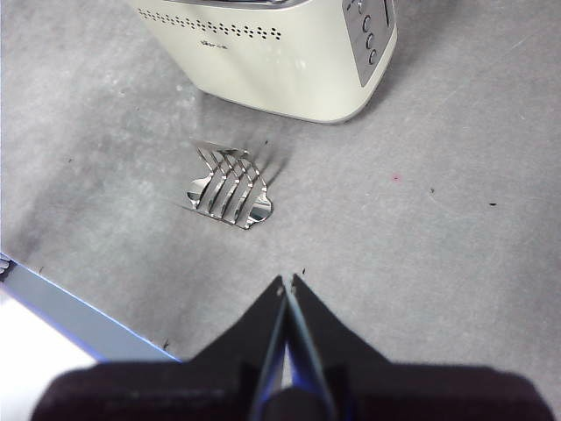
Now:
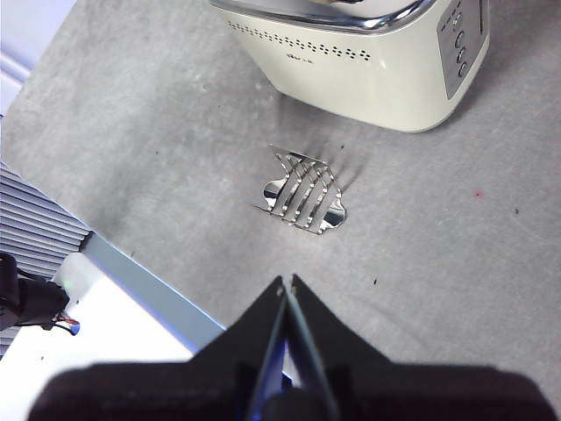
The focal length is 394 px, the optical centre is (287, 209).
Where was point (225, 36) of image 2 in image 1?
[145, 41]
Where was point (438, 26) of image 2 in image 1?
[343, 4]
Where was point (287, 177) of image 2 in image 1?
[211, 175]
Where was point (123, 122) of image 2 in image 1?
[32, 131]
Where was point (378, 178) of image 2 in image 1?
[302, 169]
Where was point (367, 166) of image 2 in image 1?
[291, 158]
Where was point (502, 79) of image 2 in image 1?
[411, 71]
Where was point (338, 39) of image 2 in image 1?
[248, 15]
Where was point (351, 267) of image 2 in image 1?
[280, 259]
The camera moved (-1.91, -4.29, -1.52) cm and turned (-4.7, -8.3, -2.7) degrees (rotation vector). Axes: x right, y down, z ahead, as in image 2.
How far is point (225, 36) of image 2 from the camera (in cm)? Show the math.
Match in image 1: (145, 41)
Lens distortion: small
Corrected for the turn = (145, 41) rotated by (4.7, 8.3, 2.7) degrees = (211, 4)
Parallax in y = 4 - 36 = -32 px
Pixels from centre = 4 - 209 = -205 px
Depth = (focal length * move down - pixels from centre * move ahead) / parallax = (394 * (-4.29) - (-205) * (-1.52)) / (-32) = (-1690.26 - 311.6) / (-32) = -2001.86 / (-32) = 62.6 cm
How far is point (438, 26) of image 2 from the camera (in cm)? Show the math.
Match in image 1: (343, 4)
Lens distortion: small
Corrected for the turn = (343, 4) rotated by (4.7, 8.3, 2.7) degrees = (419, -43)
Parallax in y = -43 - 26 = -69 px
Pixels from centre = -43 - 209 = -252 px
Depth = (focal length * move down - pixels from centre * move ahead) / parallax = (394 * (-4.29) - (-252) * (-1.52)) / (-69) = (-1690.26 - 383.04) / (-69) = -2073.3 / (-69) = 30.0 cm
